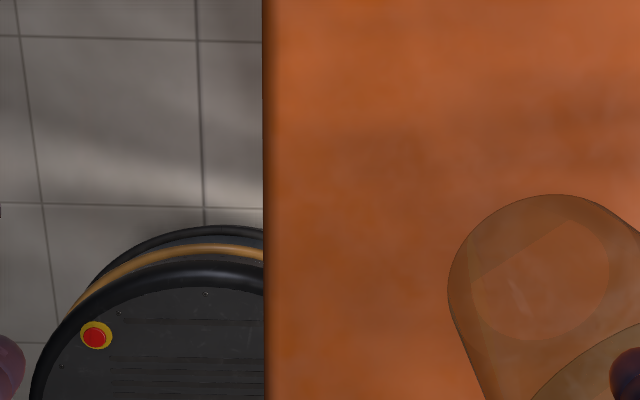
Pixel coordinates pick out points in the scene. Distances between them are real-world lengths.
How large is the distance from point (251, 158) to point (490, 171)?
0.802 m

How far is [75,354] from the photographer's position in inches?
35.28

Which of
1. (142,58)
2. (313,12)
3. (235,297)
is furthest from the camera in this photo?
(142,58)

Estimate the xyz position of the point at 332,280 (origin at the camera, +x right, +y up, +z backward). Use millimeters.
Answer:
(7, -43, -313)

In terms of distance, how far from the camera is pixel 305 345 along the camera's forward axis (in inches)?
12.84

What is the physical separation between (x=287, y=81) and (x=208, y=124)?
2.596 ft

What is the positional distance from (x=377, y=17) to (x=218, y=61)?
782mm

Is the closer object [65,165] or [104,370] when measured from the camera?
[104,370]

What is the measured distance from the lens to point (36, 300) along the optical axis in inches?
45.63

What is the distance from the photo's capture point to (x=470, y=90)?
28.1cm

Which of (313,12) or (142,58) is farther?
(142,58)

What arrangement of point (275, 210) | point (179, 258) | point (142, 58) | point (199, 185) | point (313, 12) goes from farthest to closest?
point (199, 185)
point (142, 58)
point (179, 258)
point (275, 210)
point (313, 12)

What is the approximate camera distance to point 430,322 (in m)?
0.321

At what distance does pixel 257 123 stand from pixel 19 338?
65.9 centimetres

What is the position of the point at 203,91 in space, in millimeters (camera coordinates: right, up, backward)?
(-202, 189, -1027)

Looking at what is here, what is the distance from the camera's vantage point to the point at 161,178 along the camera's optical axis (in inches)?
42.45

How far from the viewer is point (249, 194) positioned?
108.8 centimetres

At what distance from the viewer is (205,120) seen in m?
1.044

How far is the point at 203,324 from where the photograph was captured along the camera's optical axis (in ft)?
2.879

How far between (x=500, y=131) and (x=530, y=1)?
60 mm

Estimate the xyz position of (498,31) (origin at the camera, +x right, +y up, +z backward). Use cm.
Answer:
(8.2, 7.8, -27.2)

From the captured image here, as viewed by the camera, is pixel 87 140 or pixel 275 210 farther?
pixel 87 140

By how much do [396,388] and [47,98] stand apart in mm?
913
